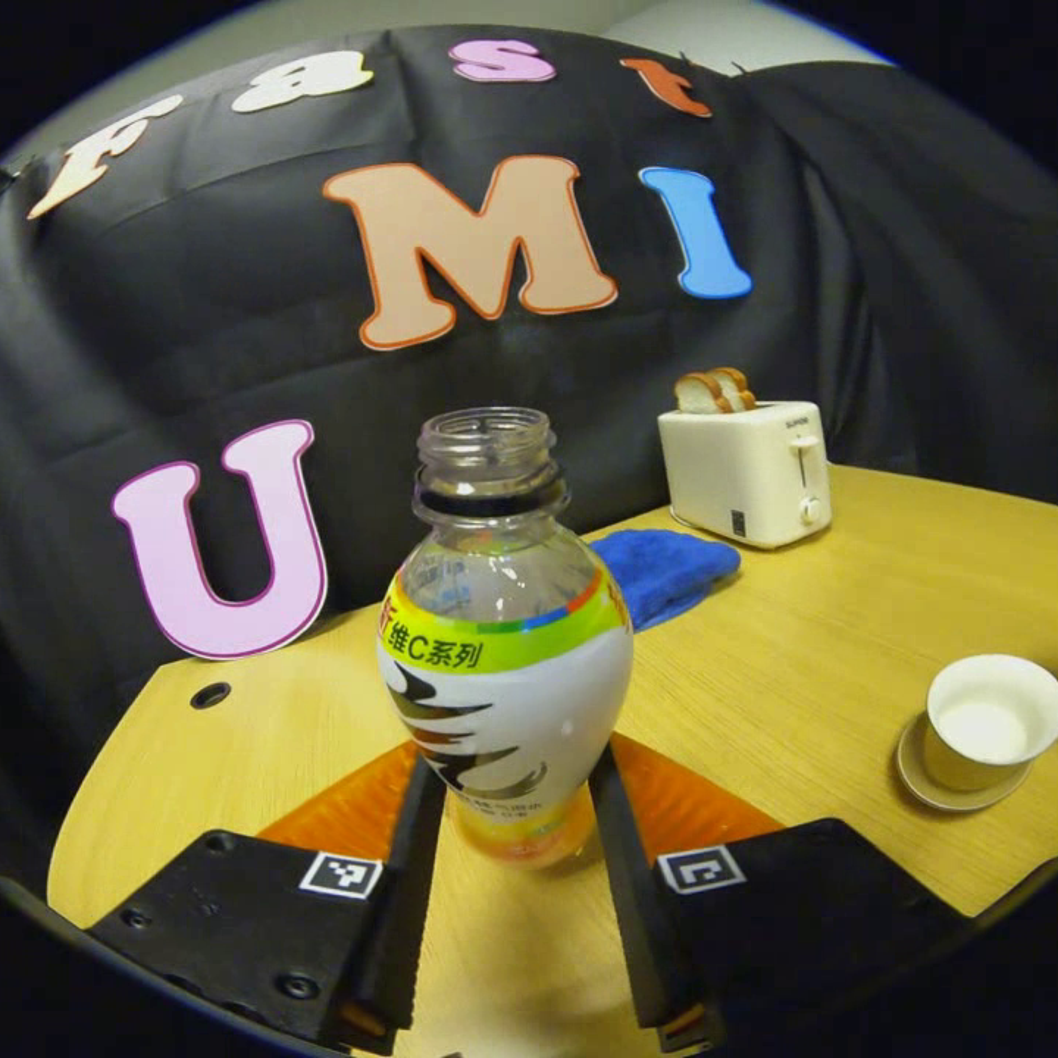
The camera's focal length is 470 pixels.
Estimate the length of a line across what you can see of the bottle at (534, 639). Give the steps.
Physical size ≈ 4.9 cm
Opposite edges: (382, 606), (630, 661)
Size in the image = √((630 − 382)² + (661 − 606)²) = 254 px
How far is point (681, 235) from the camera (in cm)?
54.0
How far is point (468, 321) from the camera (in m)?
0.50
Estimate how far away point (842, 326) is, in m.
0.59
